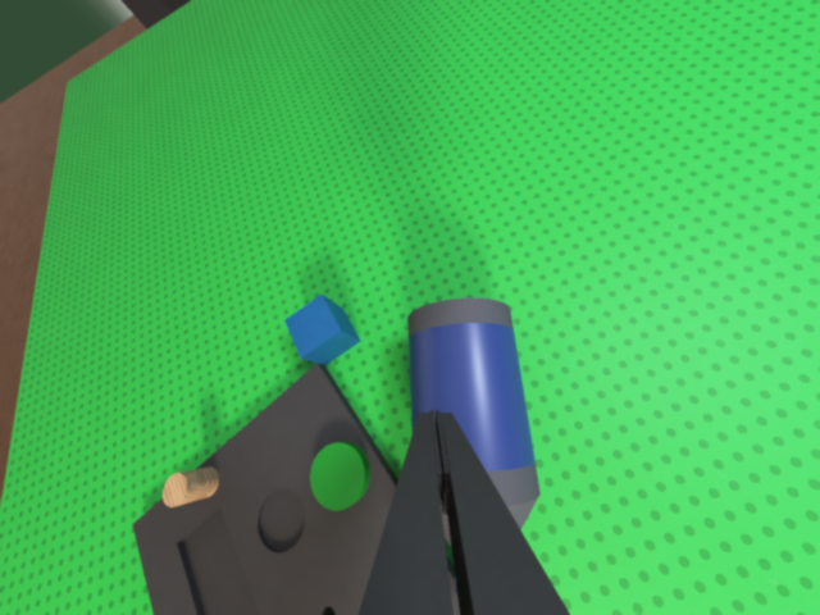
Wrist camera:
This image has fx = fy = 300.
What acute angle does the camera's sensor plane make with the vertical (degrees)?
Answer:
about 66 deg
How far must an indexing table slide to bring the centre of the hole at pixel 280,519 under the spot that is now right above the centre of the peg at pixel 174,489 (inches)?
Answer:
about 2.9 inches
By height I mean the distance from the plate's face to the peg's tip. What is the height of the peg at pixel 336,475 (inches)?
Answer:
about 0.4 inches
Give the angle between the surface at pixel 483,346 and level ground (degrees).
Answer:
about 26 deg
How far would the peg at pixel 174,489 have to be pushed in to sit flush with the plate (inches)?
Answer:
about 1.1 inches
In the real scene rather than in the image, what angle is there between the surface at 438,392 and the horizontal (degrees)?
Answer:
about 20 deg
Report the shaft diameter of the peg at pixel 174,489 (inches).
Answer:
about 0.8 inches
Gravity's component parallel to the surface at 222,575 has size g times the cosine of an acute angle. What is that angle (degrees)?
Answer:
about 90 deg
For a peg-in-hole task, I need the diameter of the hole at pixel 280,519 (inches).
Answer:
about 1.5 inches
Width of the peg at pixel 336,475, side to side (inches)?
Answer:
about 1.6 inches
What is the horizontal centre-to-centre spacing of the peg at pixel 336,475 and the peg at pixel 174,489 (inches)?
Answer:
about 4.6 inches
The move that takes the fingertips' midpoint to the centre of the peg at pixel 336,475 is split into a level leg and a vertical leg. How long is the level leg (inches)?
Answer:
about 3.6 inches
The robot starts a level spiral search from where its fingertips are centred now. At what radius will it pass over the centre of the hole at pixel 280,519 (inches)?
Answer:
about 5.8 inches
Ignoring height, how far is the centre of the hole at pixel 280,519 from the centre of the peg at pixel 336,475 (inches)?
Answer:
about 2.2 inches
